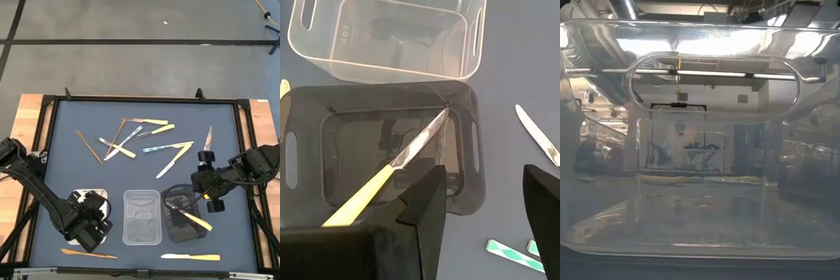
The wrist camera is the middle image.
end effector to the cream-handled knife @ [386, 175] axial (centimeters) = 15
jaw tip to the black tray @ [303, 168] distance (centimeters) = 28
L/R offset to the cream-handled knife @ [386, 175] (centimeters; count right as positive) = -9
